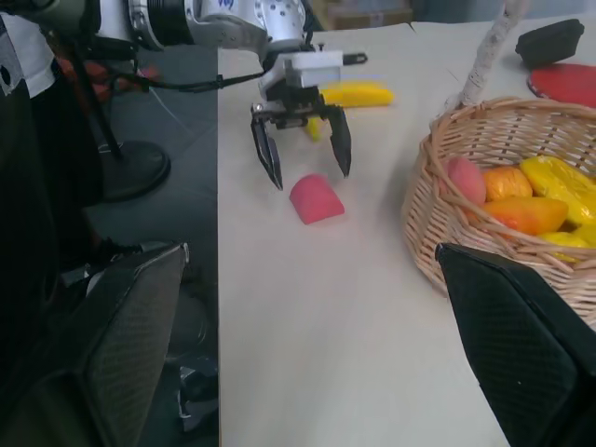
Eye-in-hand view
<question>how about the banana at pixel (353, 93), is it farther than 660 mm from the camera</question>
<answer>no</answer>
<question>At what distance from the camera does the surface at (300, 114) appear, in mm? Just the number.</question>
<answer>371</answer>
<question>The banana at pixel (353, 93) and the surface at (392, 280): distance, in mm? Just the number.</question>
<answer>291</answer>
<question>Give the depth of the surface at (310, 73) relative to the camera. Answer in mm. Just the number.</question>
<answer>310</answer>
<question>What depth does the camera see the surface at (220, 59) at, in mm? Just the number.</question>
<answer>614</answer>
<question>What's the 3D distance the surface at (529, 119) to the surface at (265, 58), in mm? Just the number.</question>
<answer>269</answer>
